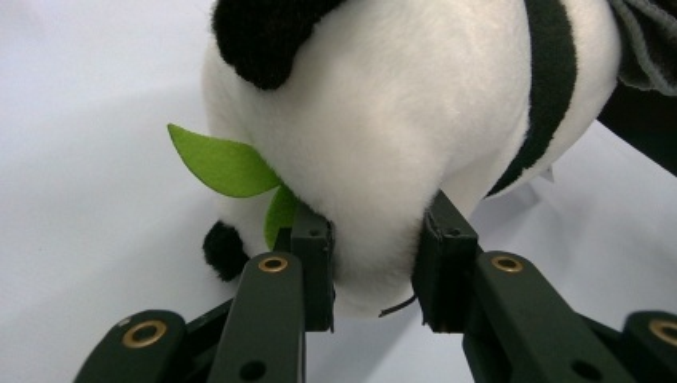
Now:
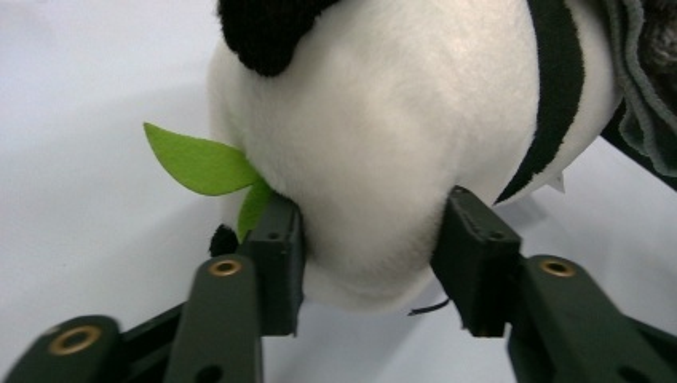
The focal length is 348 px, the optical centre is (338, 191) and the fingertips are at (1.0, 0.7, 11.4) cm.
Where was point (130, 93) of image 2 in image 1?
[123, 92]
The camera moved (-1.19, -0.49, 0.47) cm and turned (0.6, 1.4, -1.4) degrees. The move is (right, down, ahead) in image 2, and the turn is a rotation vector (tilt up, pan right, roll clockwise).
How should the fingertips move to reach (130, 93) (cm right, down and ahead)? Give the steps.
Match in image 1: (123, 92)
Lens distortion: small
With the camera's turn undone = (123, 92) rotated by (-0.6, -1.4, 1.4) degrees = (114, 89)
Parallax in x = 114 - 130 = -16 px
Pixels from centre = 114 - 338 = -224 px
Depth = (focal length * move right - pixels from centre * move ahead) / parallax = (348 * (-1.19) - (-224) * 0.47) / (-16) = (-414.12 - (-105.28)) / (-16) = -308.84 / (-16) = 19.3 cm
Right of the camera: about -11.7 cm
Down from the camera: about -5.5 cm
Offset = (right, down, depth) - fingertips = (-11.7, -5.5, 19.3) - (1.0, 0.7, 11.4) = (-12.7, -6.2, 7.9) cm
Between the fingers? no
